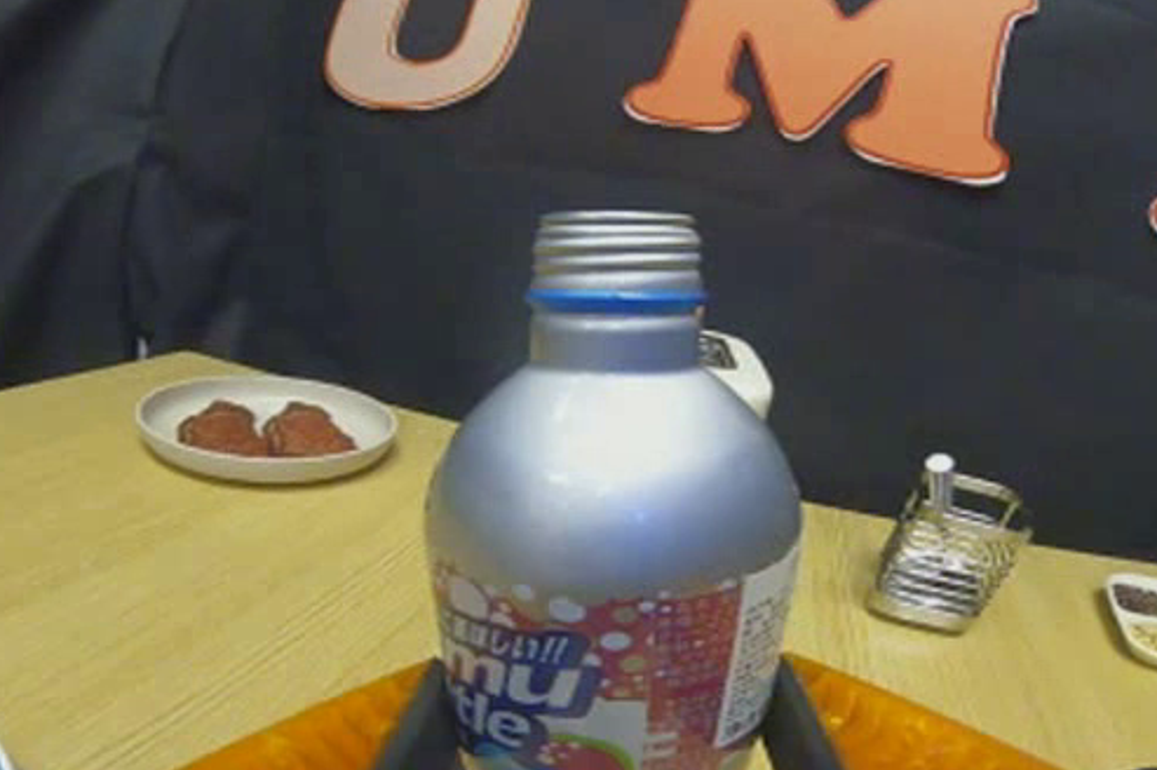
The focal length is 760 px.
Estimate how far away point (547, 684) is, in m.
0.113
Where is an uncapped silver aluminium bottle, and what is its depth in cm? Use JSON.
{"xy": [611, 566], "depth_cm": 10.6}
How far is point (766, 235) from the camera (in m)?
0.684
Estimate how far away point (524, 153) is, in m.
0.741
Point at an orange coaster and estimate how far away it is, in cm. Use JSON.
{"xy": [921, 754], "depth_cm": 10.0}
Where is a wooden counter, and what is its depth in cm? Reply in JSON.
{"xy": [5, 590], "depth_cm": 28.7}
